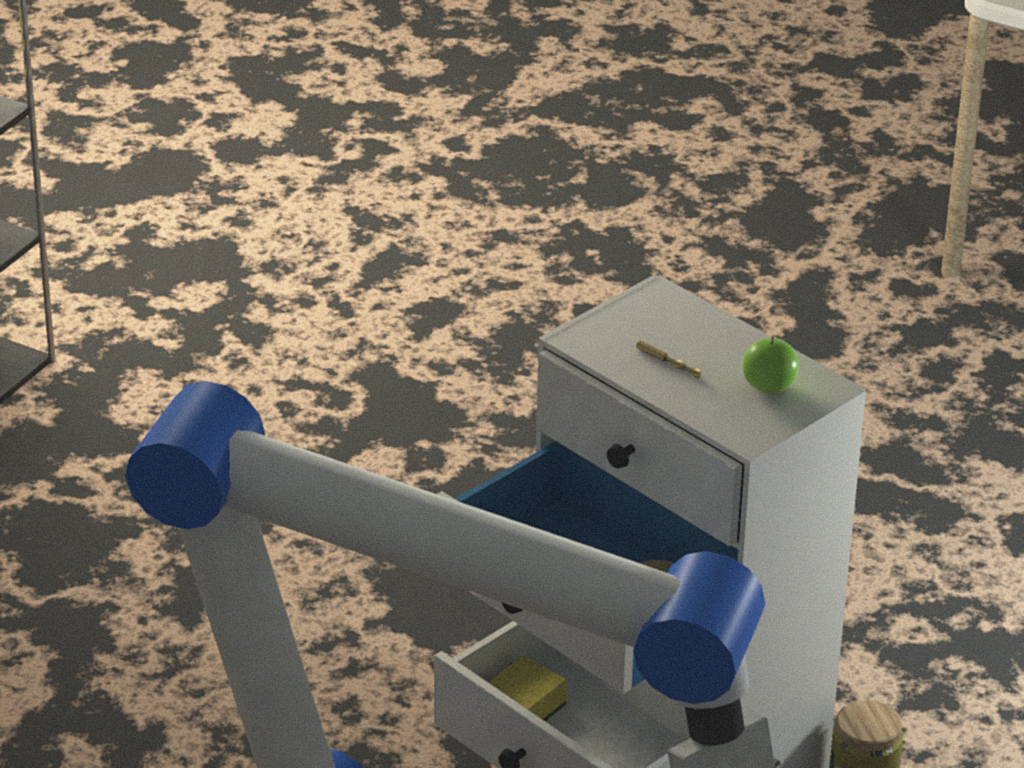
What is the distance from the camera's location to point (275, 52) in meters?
5.168

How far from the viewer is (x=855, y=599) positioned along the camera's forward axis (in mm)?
4032

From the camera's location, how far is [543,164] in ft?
16.053

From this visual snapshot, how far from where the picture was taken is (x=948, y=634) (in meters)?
3.978

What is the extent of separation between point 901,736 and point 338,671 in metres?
0.716

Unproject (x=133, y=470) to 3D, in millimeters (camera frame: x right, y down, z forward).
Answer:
(-377, 86, 3141)

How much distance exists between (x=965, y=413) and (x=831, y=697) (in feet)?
2.714

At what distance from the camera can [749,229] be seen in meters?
4.749

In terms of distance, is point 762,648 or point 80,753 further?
point 80,753

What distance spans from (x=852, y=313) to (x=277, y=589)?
1.534 metres

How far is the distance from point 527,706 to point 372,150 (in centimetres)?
152.2

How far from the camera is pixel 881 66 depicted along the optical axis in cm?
516.1

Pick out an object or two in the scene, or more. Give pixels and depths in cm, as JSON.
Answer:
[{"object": "jar", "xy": [866, 736], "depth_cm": 361.0}]

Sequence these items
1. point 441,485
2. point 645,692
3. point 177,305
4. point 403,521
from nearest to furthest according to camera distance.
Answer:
point 403,521 < point 645,692 < point 441,485 < point 177,305

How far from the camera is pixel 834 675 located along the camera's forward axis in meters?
3.634

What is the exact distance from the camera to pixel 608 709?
366.3cm

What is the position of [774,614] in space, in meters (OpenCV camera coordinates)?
(0.289, 0.254, 3.474)

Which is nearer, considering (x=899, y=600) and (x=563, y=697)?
(x=563, y=697)
